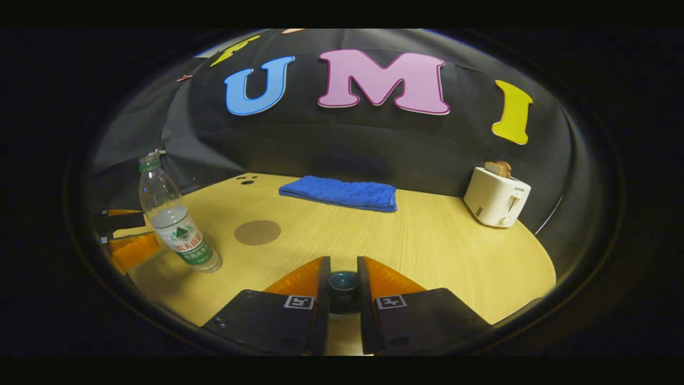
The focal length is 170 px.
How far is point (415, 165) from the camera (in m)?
0.509
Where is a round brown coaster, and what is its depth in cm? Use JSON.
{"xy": [257, 231], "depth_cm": 30.9}
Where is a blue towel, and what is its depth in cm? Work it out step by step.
Position in the image: (366, 195)
Endpoints: (285, 185), (395, 199)
Span in the image = sqrt((395 - 285)^2 + (199 - 185)^2) = 111 px
True span: about 32.7 cm
Distance = focal length * true span / span in the image = 170 * 32.7 / 111 = 50.1 cm
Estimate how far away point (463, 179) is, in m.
0.487
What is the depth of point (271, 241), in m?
0.287
